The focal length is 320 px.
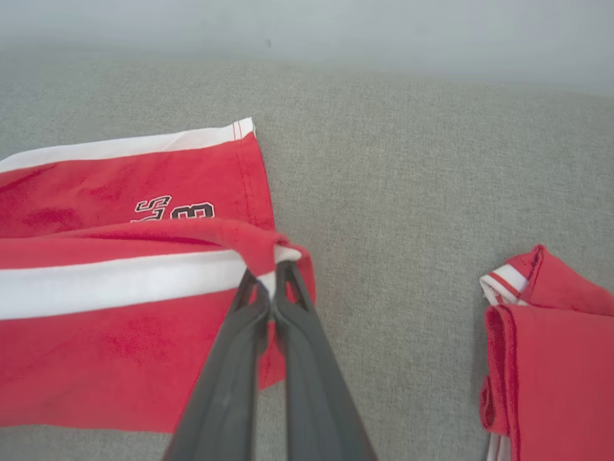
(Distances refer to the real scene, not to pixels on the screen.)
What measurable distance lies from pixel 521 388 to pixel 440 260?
86mm

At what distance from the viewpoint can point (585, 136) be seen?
0.875 ft

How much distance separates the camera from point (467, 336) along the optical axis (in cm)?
19.5

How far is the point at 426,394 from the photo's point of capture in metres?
0.182

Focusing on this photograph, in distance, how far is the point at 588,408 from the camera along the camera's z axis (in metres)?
0.153

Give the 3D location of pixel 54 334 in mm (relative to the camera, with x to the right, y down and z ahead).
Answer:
(-157, 64, 176)

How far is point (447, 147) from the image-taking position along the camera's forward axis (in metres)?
0.257

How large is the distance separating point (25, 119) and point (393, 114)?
344mm

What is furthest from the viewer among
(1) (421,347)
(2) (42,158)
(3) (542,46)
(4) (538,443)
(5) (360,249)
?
(3) (542,46)

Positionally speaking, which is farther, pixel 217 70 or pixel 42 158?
pixel 217 70

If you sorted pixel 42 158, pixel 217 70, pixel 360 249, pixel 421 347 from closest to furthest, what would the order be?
pixel 421 347
pixel 360 249
pixel 42 158
pixel 217 70

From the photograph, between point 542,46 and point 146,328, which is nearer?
point 146,328

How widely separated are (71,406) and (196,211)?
14.9 cm

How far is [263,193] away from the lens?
235 millimetres

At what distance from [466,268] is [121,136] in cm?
29.4

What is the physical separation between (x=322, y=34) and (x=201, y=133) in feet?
0.836

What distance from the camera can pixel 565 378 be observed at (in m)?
0.158

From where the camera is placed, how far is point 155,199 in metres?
0.237

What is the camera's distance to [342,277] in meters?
0.210

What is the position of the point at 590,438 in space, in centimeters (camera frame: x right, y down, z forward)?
(14.1, 10.3, 14.9)

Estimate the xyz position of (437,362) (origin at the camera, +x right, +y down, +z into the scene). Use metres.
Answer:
(0.080, 0.081, 0.189)

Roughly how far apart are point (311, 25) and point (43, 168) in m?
0.348

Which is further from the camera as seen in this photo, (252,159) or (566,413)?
(252,159)
